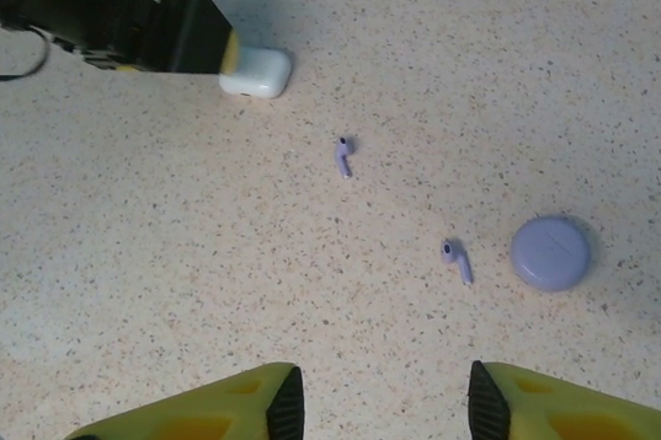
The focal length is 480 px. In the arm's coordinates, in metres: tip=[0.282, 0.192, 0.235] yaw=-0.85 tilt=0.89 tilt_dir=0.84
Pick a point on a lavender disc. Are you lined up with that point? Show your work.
Lavender disc: at (550, 252)
Spot straight below the gripper: (442, 410)
Gap right in the image ≈ 0.074 m
Gap up in the image ≈ 0.091 m
Image right, in the arm's axes = (cos(yaw), sin(yaw)) = (cos(-0.85), sin(-0.85)) = (0.660, -0.751)
Image up, in the arm's axes = (-sin(yaw), cos(yaw)) = (0.751, 0.660)
Move = gap right · image right + gap up · image up = 0.074 · (0.660, -0.751) + 0.091 · (0.751, 0.660) = (0.117, 0.004) m
New position = tip + move = (0.282, 0.192) + (0.117, 0.004) = (0.399, 0.196) m
Length of the move = √(0.117² + 0.004²) = 0.117 m
Lined up (within 0.02 m)? 0.117 ≥ 0.02, so no
